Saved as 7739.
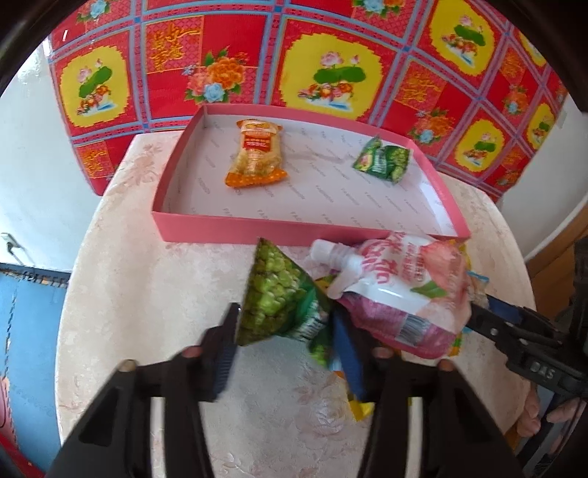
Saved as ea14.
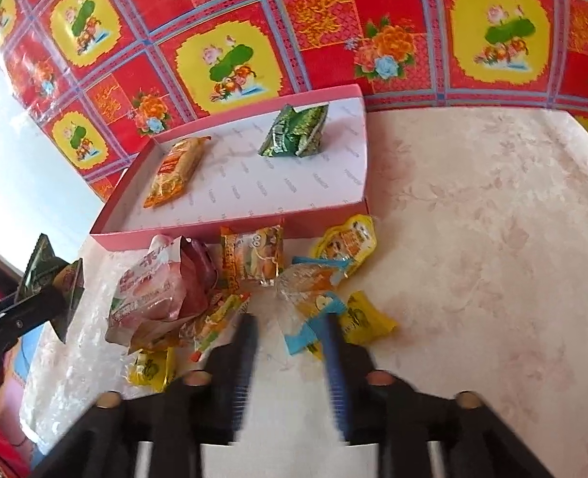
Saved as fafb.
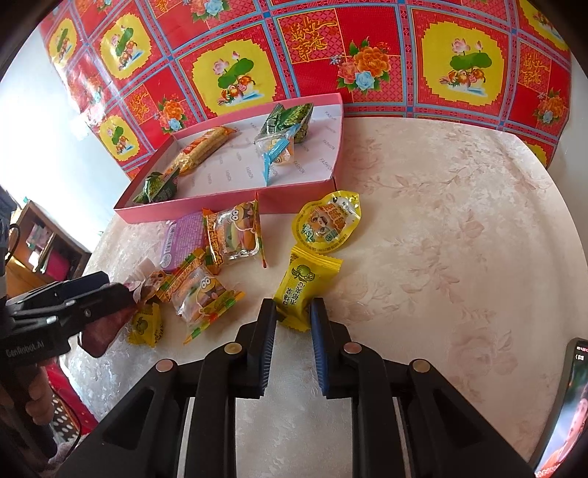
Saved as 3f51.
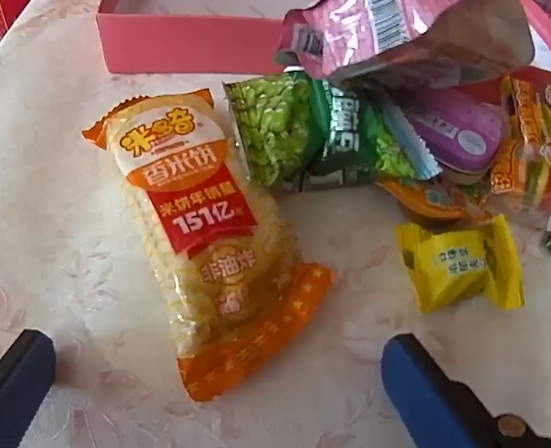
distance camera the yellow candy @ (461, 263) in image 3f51 The estimated depth of the yellow candy @ (461, 263) in image 3f51 from the camera is 12.2 cm.
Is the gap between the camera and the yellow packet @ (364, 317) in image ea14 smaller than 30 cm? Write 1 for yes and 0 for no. 1
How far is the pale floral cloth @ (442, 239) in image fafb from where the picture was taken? Looking through the camera, the pale floral cloth @ (442, 239) in image fafb is about 13.2 cm away.
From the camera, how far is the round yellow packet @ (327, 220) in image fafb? The range from the camera to the round yellow packet @ (327, 220) in image fafb is 14.1 cm.
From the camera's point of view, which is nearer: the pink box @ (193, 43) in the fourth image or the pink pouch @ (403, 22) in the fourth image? In the comparison between the pink box @ (193, 43) in the fourth image and the pink pouch @ (403, 22) in the fourth image, the closer to the camera is the pink pouch.
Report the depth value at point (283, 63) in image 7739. From where the picture was taken, point (283, 63) in image 7739 is about 18.0 cm away.
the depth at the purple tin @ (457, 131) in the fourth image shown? Seen from the camera, the purple tin @ (457, 131) in the fourth image shown lies at a depth of 15.0 cm.
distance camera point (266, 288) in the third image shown Point (266, 288) in the third image shown has a depth from the camera of 14.6 cm.
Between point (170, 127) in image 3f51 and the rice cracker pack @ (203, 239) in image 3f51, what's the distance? The distance of point (170, 127) in image 3f51 from the rice cracker pack @ (203, 239) in image 3f51 is about 4.3 cm.
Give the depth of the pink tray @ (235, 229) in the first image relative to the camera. Seen from the camera, the pink tray @ (235, 229) in the first image lies at a depth of 13.9 cm.
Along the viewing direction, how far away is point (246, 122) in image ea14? The camera is separated from point (246, 122) in image ea14 by 33.3 cm.
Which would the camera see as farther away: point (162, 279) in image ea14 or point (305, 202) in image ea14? Of point (162, 279) in image ea14 and point (305, 202) in image ea14, the one farther from the camera is point (305, 202) in image ea14.
